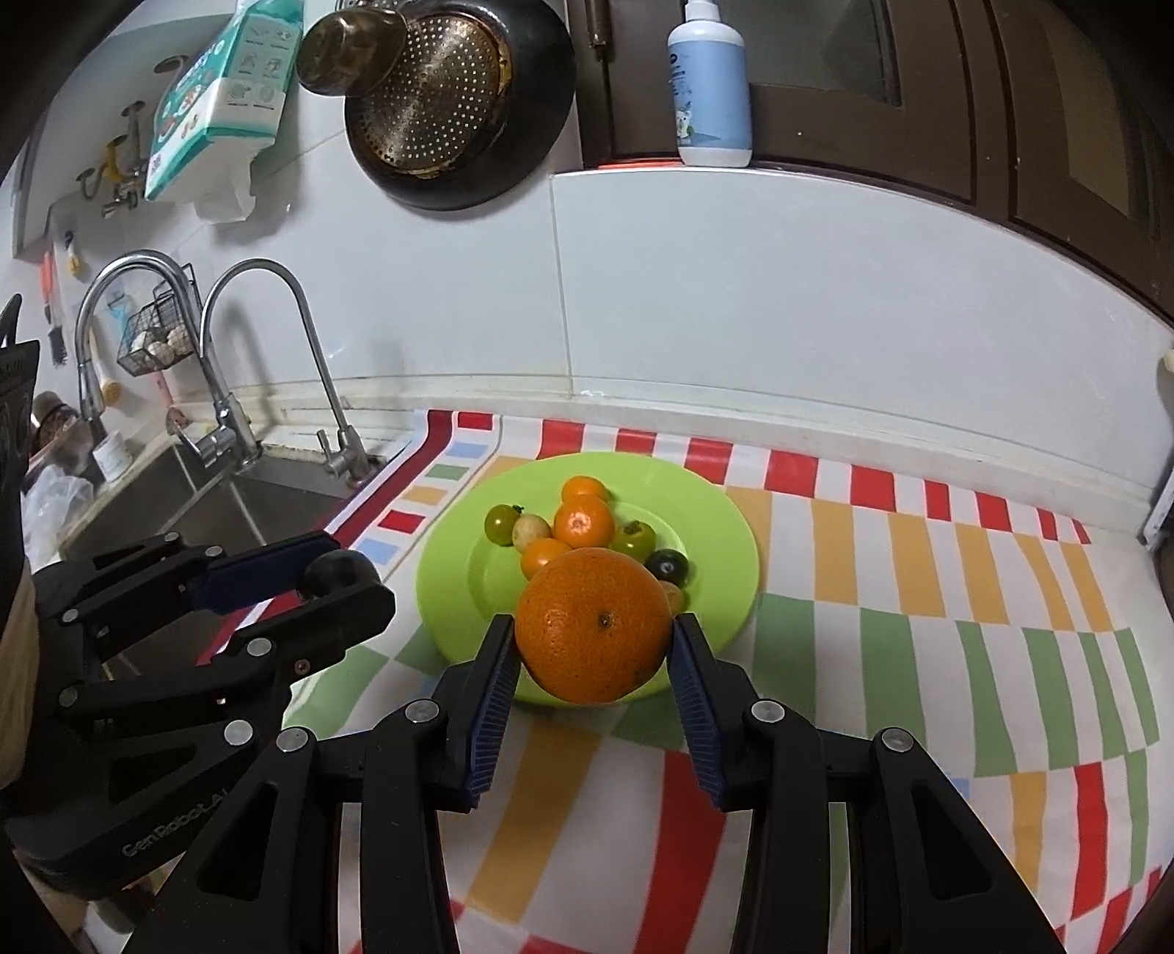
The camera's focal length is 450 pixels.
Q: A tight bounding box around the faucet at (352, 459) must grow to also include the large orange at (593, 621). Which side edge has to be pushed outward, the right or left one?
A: right
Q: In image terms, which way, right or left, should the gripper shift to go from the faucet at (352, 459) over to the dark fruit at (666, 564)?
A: right
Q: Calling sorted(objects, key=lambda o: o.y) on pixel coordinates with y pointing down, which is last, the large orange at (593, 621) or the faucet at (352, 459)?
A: the large orange
